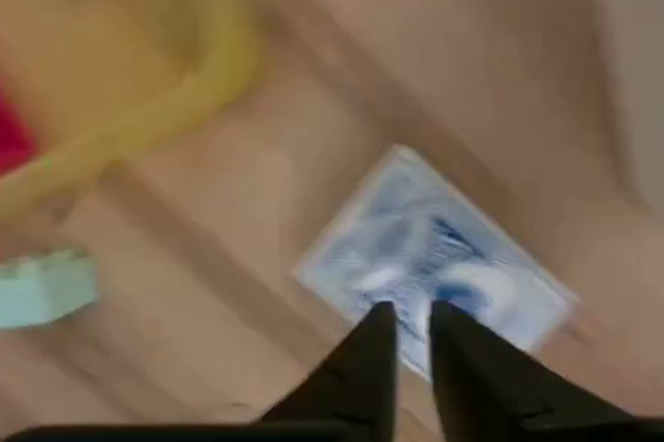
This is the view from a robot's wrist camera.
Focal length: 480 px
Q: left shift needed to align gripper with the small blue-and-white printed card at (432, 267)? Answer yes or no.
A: no
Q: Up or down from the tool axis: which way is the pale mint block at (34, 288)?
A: The gripper should go down.
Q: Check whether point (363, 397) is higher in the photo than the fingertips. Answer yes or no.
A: No.
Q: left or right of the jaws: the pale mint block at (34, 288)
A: Left for the pale mint block at (34, 288).
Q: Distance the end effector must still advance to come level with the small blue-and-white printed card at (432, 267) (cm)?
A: About 9.4 cm, forward only.
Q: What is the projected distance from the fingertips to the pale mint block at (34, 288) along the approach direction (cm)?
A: About 7.8 cm.
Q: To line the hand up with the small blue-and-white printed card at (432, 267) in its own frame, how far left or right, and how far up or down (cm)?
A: You'd move 1.4 cm right and 2.4 cm down.
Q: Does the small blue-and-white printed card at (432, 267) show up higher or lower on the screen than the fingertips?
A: The small blue-and-white printed card at (432, 267) is higher in the picture.
